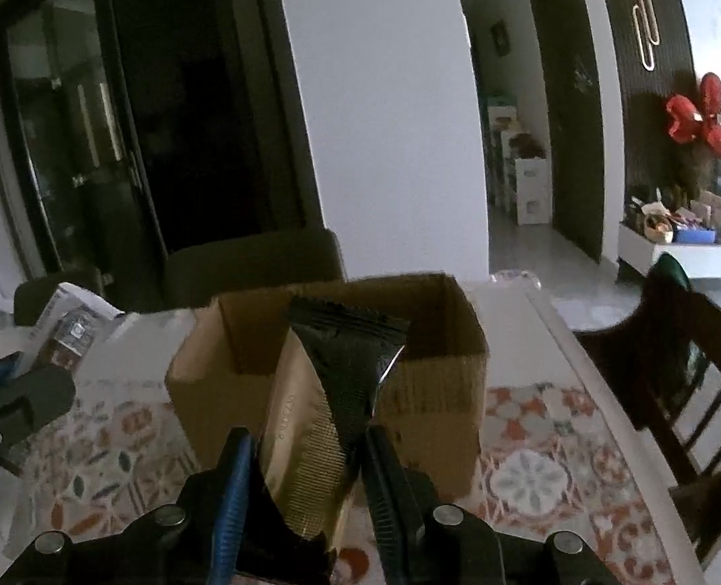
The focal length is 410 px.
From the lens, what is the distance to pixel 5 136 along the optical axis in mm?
1340

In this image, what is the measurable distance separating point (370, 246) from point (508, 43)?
3.223 m

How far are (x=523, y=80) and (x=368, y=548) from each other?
398.3 centimetres

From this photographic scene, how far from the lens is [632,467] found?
303 millimetres

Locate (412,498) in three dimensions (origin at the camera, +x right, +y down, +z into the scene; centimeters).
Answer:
(1.3, 4.5, 8.2)

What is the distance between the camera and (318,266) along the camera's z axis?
30.10 inches

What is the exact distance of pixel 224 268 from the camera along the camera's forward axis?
30.46 inches

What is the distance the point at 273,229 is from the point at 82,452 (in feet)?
4.296

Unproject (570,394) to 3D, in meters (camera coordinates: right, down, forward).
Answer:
(0.242, 0.109, 0.415)

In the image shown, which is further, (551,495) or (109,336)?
(109,336)

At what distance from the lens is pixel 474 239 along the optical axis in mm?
1469

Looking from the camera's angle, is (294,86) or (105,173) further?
(105,173)

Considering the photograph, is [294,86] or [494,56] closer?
[294,86]

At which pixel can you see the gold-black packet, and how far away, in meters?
(329, 395), 0.119 meters

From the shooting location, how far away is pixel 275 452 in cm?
10.8

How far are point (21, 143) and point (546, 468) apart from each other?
225.2cm

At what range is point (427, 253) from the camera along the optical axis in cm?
149.5

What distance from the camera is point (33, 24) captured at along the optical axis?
3.760ft
